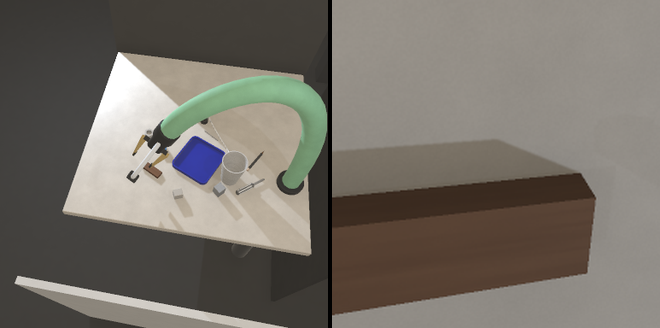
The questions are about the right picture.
How far is the block seen at column 442, row 242 from where the picture was taken, in millimeters?
Depth: 180 mm.
How long would a straight line from the block seen at column 442, row 242 to the spot at pixel column 473, row 215 be, in millimeters?
Approximately 10 mm.
Find the distance between the spot at pixel column 596, row 71 and the spot at pixel column 393, row 3. Measure in millimeters.
It's about 55 mm.
